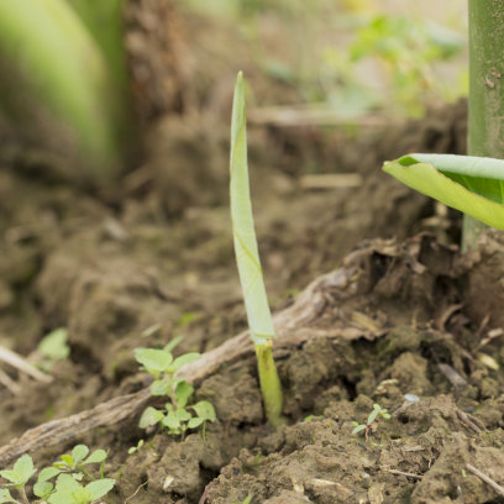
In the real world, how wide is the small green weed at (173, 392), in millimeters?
26 millimeters.
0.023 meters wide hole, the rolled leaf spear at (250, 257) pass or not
Yes.
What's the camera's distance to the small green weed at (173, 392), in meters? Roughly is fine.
0.43 meters.
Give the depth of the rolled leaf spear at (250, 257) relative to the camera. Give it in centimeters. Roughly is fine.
41 centimeters.
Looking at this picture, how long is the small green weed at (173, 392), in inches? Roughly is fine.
2 inches.
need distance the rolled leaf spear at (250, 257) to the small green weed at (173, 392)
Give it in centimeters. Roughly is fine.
7 centimeters.
